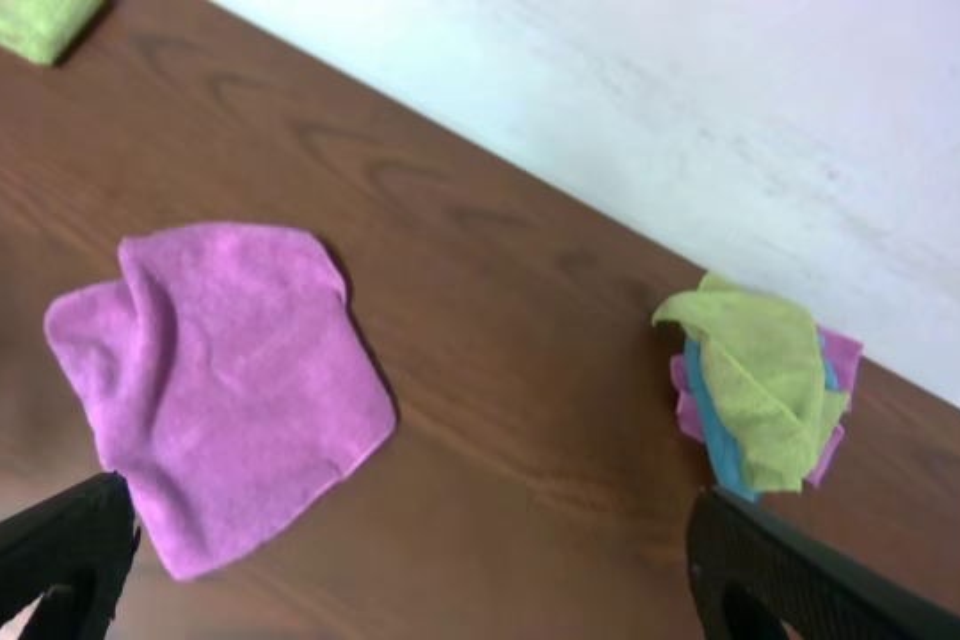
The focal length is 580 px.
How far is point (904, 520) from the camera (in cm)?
63.1
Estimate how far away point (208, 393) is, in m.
0.507
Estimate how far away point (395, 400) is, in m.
0.548
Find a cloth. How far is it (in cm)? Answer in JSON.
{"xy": [228, 384], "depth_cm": 51.4}
